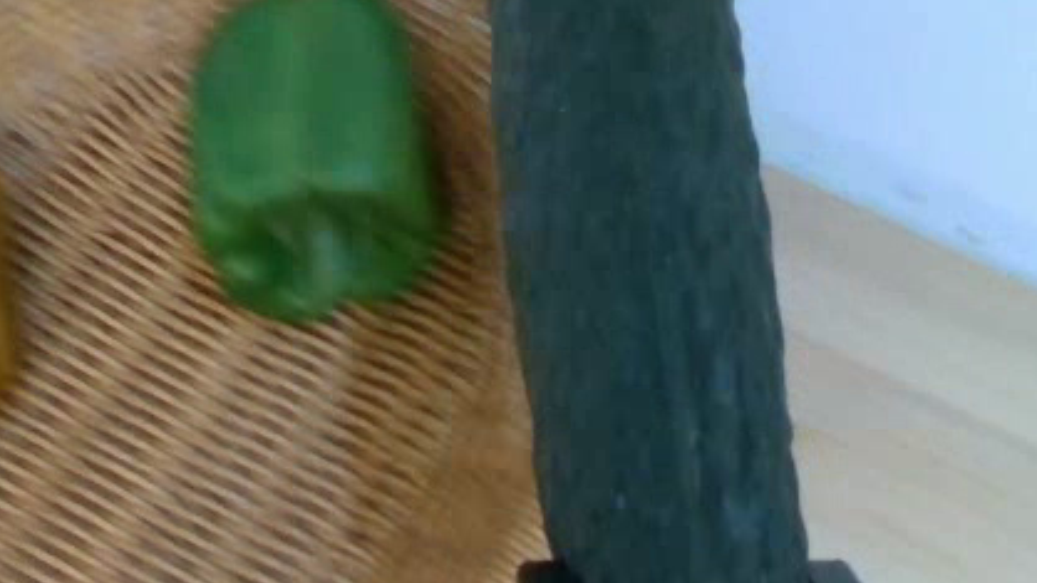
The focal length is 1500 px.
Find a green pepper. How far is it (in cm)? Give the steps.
Position in the image: (316, 152)
Edge pixels: (191, 177), (427, 131)
Apparent size = √((427 − 191)² + (177 − 131)²) = 240 px
Actual size ≈ 6.1 cm
Distance = focal length × actual size / apparent size = 1500 × 6.1 / 240 = 38.1 cm
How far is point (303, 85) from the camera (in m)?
0.38
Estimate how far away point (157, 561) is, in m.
0.41
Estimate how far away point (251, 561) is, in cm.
40.5
